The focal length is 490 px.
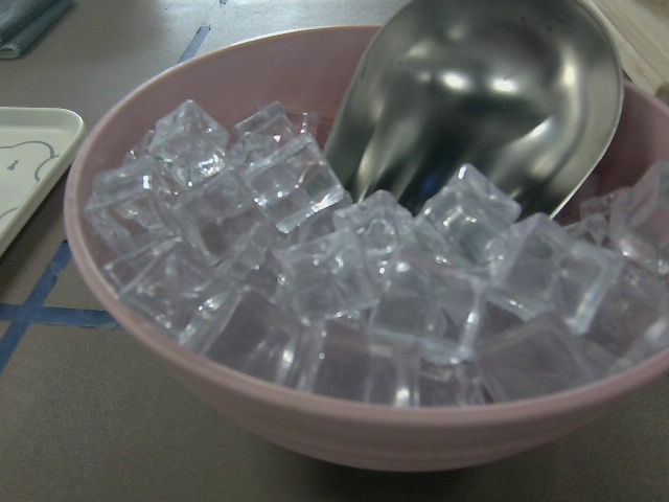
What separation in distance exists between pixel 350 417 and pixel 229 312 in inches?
2.08

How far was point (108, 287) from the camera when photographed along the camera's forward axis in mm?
124

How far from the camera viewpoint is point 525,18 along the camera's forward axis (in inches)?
7.03

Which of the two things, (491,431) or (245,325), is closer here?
(491,431)

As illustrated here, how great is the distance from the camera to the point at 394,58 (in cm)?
19.6

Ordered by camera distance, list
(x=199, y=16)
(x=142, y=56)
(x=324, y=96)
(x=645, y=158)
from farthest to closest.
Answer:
(x=199, y=16) → (x=142, y=56) → (x=324, y=96) → (x=645, y=158)

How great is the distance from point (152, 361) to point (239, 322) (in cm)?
10.2

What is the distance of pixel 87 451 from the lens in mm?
192

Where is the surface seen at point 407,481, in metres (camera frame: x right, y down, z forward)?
(0.027, 0.084, 0.180)

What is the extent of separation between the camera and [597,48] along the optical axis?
17.2 cm

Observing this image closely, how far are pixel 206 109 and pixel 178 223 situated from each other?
7.0 centimetres

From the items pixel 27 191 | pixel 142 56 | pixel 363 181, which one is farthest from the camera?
pixel 142 56

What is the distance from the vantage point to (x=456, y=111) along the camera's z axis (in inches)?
7.35

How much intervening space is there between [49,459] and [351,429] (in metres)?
0.149

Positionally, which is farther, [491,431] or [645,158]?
[645,158]

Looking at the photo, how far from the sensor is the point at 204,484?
18.2 cm

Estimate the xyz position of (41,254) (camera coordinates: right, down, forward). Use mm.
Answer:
(-160, 0, 264)

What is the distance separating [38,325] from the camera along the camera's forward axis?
0.765 feet

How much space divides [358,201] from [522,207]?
6.4 cm

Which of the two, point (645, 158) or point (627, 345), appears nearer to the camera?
point (627, 345)

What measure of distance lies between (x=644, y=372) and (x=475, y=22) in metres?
0.138

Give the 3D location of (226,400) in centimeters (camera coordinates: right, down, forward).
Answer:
(-2.6, 3.5, 11.6)

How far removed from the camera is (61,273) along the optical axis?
25.4 centimetres
